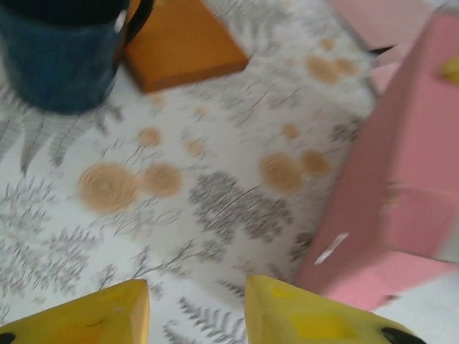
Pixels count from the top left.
Query: In the wrist camera image, does the dark mug need to be moved right or left to be at the wooden block at 183,46?
[a] left
[b] right
Result: [b]
Query: Can you tell me whether the paper box at 393,208 is within 5 centimeters of the gripper's fingertips in a straight line?
[a] No
[b] Yes
Result: [a]
Query: Select up or down. In the frame, which way is the dark mug from the paper box at 393,208?
[a] up
[b] down
Result: [a]
Query: Can you tell me whether moving the gripper 10 centimeters forward would bring its fingertips beyond the wooden block at 183,46?
[a] No
[b] Yes
Result: [a]
